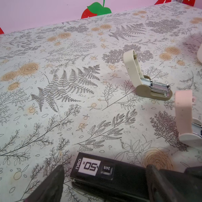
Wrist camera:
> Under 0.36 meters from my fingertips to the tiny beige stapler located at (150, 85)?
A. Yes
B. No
A
